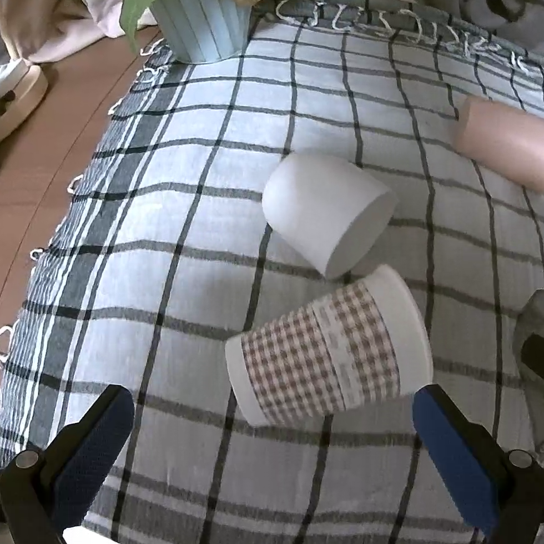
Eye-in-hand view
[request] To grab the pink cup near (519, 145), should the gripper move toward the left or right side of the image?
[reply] right
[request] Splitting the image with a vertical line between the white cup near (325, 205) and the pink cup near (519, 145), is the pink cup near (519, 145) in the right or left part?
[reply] right
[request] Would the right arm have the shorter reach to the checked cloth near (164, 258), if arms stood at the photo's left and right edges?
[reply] no
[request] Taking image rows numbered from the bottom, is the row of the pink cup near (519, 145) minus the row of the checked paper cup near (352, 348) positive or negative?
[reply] positive
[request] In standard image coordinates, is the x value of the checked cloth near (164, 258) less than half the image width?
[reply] yes
